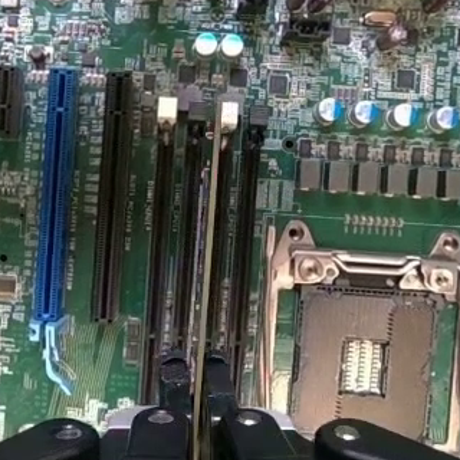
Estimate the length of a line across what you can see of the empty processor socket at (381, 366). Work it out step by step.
True span ≈ 4.8 cm
Opposite edges: (296, 359), (429, 370)
Apparent span = √((429 − 296)² + (370 − 359)²) = 133 px
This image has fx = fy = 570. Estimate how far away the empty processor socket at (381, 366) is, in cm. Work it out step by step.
Distance from the camera = focal length × true span ÷ apparent span = 570 × 4.8 ÷ 133 = 20.6 cm
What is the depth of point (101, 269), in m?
0.20
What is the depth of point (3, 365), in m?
0.21
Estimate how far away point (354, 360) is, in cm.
20.5
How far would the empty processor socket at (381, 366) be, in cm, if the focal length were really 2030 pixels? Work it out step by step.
Distance from the camera = focal length × true span ÷ apparent span = 2030 × 4.8 ÷ 133 = 73.3 cm
